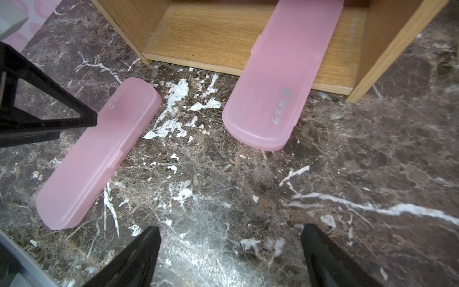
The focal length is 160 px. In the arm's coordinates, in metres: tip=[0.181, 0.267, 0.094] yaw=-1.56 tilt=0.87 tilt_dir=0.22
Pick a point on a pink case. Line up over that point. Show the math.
Pink case: pixel (69, 192)
Spot straight below the gripper: (246, 226)
Offset right in the picture: about -0.228 m
Offset up in the picture: about 0.031 m
Picture right, in the arm's axes = (cos(yaw), sin(yaw)) = (cos(-1.56), sin(-1.56)) = (0.011, -1.000)
Picture up, in the arm's axes = (-sin(yaw), cos(yaw)) = (1.000, 0.011)
Move = offset right * picture right + offset up * picture up = -0.228 * (0.011, -1.000) + 0.031 * (1.000, 0.011) = (0.028, 0.228) m
New position = tip + move = (0.181, 0.267) + (0.028, 0.228) = (0.209, 0.495) m
Distance to move = sqrt(0.028^2 + 0.228^2) = 0.230 m
Lined up already (within 0.02 m)? 0.230 >= 0.02, so no
